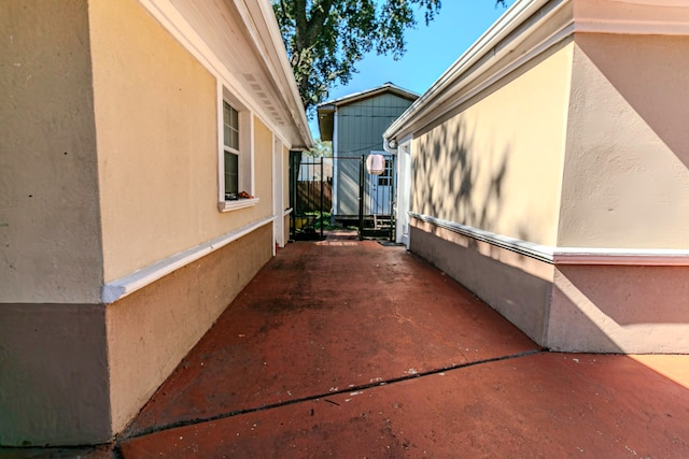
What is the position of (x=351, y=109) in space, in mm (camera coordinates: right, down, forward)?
(277, -4776, 12523)

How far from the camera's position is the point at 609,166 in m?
2.62

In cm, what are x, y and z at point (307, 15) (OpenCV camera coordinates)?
(-137, -788, 1162)

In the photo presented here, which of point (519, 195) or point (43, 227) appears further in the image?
point (519, 195)

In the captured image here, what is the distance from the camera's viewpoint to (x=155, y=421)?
74.4 inches

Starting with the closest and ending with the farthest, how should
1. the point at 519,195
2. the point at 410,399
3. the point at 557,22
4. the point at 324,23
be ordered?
the point at 410,399 → the point at 557,22 → the point at 519,195 → the point at 324,23

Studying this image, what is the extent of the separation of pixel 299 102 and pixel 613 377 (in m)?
5.20

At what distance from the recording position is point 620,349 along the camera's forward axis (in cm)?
270

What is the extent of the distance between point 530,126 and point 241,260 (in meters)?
3.74

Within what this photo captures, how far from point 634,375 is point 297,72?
1201cm

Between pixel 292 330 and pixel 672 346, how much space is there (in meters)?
3.34

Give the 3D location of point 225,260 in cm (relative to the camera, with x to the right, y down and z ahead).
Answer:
(-139, 36, 368)

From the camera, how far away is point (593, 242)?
8.71 feet

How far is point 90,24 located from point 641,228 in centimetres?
402

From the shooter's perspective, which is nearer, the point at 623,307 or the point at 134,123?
the point at 134,123

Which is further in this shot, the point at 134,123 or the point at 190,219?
the point at 190,219

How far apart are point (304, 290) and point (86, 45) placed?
344 cm

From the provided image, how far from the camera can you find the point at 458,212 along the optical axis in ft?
15.5

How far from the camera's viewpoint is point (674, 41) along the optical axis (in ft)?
8.29

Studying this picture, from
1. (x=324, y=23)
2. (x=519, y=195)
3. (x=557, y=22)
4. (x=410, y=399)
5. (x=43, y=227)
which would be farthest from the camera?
(x=324, y=23)

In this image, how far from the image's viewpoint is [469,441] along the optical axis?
177 centimetres

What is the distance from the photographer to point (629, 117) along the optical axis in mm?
2574

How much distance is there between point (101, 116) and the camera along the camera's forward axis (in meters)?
1.64
